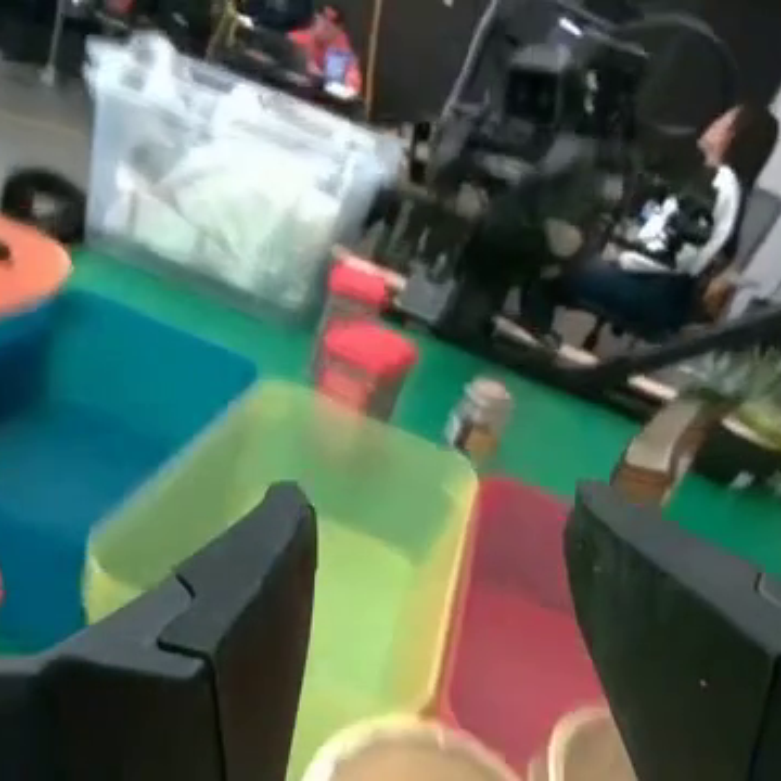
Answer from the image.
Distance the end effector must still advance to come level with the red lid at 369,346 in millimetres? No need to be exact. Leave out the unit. 343
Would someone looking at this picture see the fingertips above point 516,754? yes
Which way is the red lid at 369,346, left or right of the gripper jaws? left
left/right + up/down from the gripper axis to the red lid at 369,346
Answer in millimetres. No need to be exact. left 14; down 68
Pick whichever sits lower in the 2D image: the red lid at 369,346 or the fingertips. the fingertips
